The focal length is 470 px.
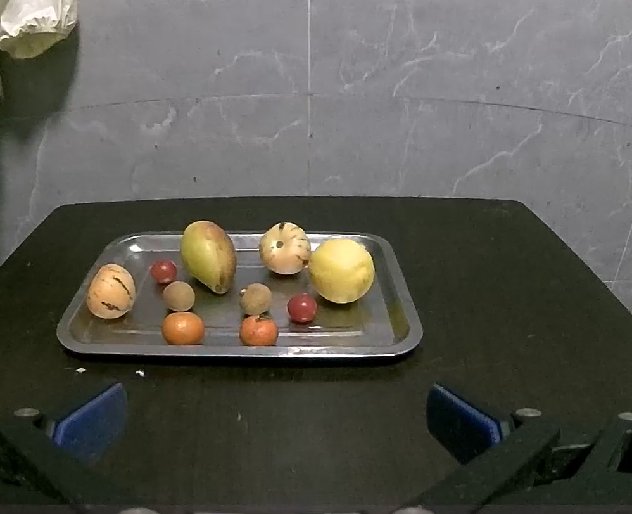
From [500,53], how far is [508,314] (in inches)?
14.82

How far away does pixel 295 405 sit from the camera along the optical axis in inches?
12.24

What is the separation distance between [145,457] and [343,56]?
1.648 ft

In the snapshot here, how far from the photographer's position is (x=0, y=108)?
53.4cm

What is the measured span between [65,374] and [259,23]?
0.453 metres

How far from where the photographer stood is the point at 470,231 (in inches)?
21.98

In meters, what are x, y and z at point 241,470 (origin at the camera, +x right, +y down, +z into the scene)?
(-0.044, 0.128, 0.262)

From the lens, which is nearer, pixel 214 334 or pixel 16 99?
pixel 214 334

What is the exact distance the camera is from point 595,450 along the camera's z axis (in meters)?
0.074

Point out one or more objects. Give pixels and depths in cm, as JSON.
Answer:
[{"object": "dark table", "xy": [494, 370], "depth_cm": 34.6}]

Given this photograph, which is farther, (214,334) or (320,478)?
(214,334)

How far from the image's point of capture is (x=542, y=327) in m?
0.394

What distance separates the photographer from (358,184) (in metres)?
0.642

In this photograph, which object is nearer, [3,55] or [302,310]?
[302,310]

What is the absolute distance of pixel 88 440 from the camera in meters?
0.096

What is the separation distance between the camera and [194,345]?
13.59 inches

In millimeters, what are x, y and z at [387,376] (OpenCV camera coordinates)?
(53, 87, 340)

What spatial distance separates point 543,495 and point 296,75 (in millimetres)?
571
